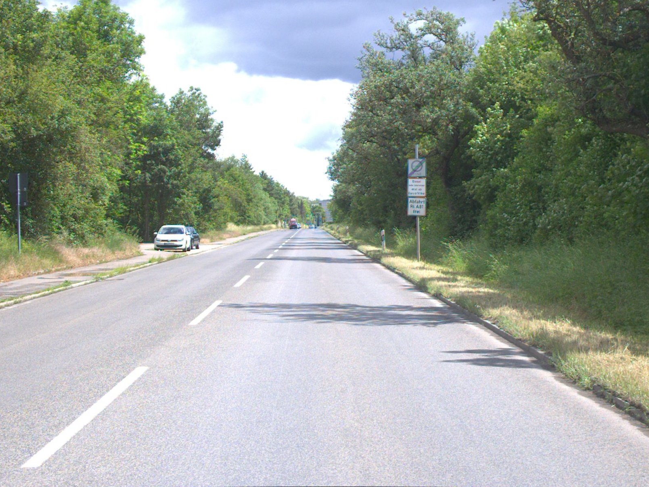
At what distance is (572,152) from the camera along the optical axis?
39.9 m

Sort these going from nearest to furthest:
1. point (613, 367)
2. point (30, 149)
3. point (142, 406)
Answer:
point (142, 406) → point (613, 367) → point (30, 149)

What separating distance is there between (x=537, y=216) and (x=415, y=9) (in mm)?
16542

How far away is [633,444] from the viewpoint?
955cm

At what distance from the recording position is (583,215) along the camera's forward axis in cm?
3631

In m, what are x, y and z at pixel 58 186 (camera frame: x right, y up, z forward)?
(-10.42, 2.20, 54.48)

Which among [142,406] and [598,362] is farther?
[598,362]

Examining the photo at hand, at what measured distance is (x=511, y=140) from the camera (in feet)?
158

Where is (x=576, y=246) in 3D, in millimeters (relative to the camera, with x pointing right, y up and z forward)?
(6185, -85, 34136)

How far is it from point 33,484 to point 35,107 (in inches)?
1410

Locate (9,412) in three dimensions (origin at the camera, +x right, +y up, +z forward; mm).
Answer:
(-2507, -1341, 11083)

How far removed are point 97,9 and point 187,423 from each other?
5308 cm

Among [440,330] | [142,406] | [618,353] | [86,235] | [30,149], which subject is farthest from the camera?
[86,235]

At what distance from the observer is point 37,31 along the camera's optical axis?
156 feet

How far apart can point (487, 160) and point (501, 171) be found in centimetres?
567

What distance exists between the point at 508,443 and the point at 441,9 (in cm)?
4774

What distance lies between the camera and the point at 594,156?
34450 millimetres

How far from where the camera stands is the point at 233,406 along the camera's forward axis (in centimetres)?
1143

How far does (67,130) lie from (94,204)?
898cm

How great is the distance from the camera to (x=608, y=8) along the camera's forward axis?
21799 millimetres

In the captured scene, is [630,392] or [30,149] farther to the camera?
[30,149]

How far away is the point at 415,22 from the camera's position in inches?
2198
